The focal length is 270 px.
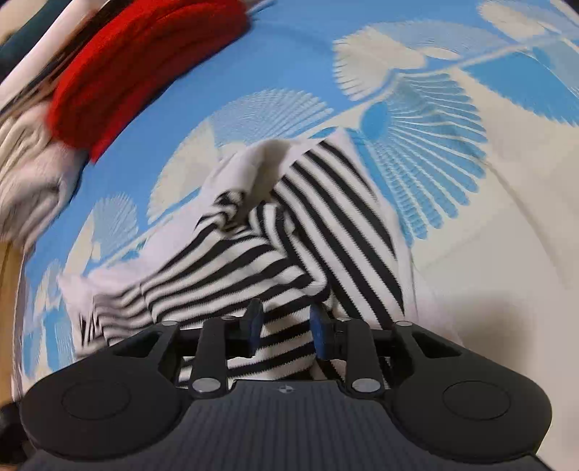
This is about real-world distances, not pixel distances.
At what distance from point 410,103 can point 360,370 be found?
0.264 metres

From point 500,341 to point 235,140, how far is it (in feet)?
1.138

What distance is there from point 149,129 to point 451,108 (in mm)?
536

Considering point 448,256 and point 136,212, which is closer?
point 448,256

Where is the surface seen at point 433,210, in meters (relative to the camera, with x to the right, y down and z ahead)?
(0.111, -0.025, 0.184)

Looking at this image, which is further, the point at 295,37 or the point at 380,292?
the point at 295,37

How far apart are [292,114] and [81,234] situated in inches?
18.73

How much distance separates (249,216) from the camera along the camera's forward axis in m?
0.205

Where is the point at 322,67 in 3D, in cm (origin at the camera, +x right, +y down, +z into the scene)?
(4.9, -24.1, 31.2)

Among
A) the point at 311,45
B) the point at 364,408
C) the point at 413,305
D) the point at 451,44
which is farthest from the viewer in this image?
the point at 311,45

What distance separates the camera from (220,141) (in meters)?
0.340

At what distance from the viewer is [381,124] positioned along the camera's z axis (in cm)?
23.4

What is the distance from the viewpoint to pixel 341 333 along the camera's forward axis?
0.296 feet

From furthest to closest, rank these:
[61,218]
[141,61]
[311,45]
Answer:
[61,218]
[141,61]
[311,45]

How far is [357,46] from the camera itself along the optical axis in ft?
0.990

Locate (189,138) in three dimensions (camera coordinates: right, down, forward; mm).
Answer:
(-154, -165, 384)

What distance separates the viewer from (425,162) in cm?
20.1

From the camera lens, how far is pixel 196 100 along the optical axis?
1.421 ft

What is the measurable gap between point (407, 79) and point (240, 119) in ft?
0.733

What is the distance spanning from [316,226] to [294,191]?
39mm

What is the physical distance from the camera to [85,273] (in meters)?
0.382

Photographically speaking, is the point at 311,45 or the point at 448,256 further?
the point at 311,45

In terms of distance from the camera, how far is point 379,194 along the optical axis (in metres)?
0.202
